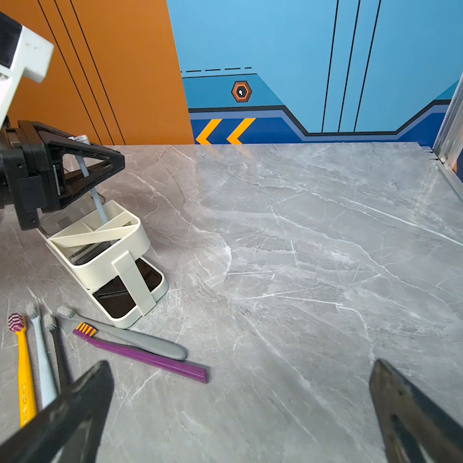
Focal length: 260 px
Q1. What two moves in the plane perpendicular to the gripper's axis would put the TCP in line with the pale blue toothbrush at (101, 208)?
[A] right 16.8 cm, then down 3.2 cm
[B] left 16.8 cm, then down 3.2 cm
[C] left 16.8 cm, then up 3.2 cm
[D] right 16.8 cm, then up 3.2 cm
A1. B

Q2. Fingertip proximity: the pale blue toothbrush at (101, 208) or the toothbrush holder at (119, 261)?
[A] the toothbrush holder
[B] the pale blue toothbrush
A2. A

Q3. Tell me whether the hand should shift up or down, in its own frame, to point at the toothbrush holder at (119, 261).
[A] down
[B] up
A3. A

